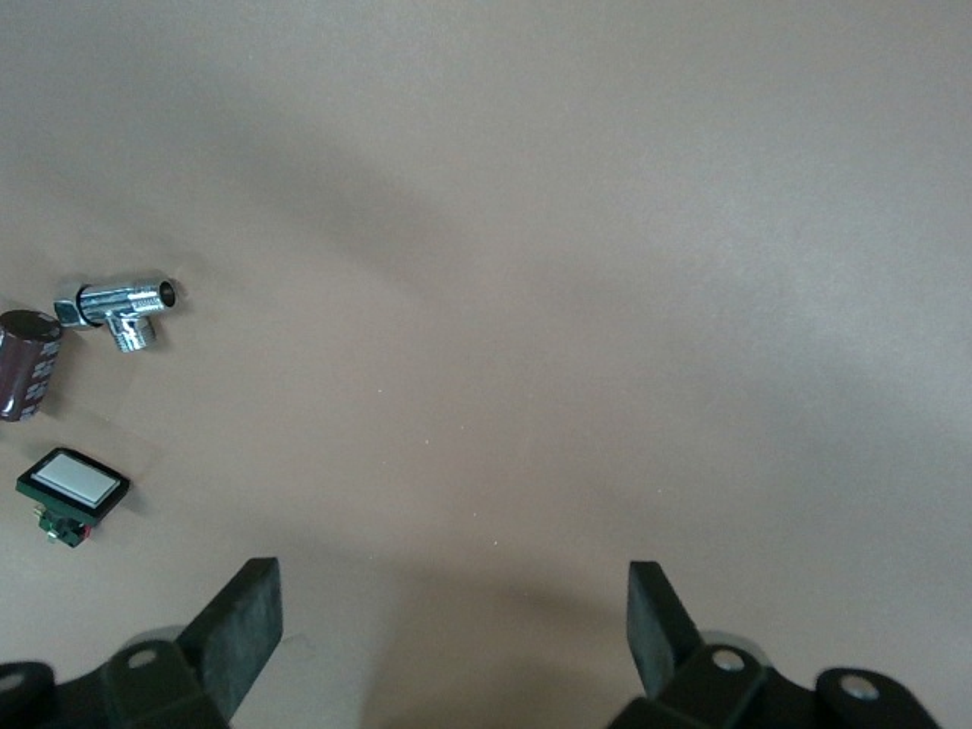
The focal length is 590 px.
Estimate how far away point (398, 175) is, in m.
0.300
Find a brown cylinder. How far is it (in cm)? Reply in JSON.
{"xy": [28, 333], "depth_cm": 32.2}
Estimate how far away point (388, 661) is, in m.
0.432
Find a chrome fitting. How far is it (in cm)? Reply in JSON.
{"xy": [123, 307], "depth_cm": 31.5}
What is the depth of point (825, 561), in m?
0.380
